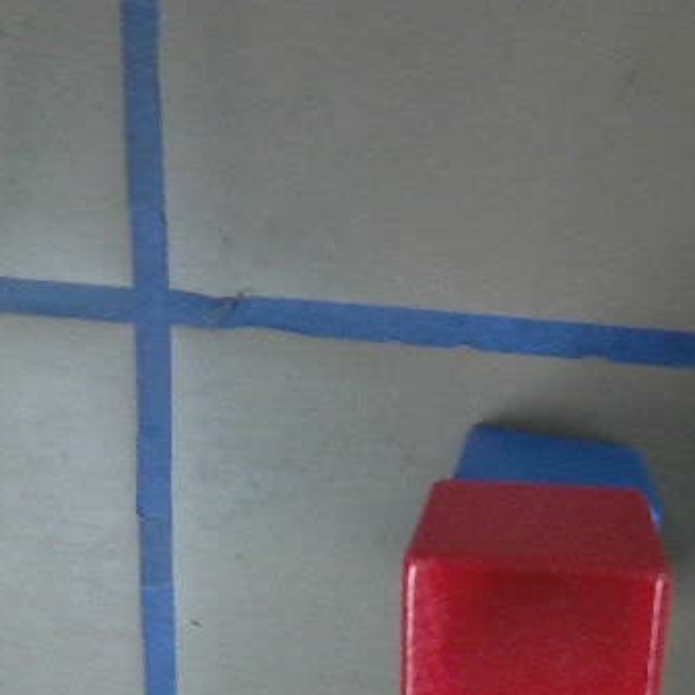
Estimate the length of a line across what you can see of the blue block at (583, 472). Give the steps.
True size ≈ 5.3 cm
Edge pixels: (464, 443), (657, 491)
Apparent size = sqrt((657 - 464)^2 + (491 - 443)^2) = 199 px
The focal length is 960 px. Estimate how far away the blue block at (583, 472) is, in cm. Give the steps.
Distance = focal length * true size / apparent size = 960 * 5.3 / 199 = 25.6 cm
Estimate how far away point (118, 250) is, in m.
0.26
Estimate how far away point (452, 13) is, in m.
0.24
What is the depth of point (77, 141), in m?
0.25
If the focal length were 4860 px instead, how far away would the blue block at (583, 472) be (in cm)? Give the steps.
Distance = focal length * true size / apparent size = 4860 * 5.3 / 199 = 129.4 cm
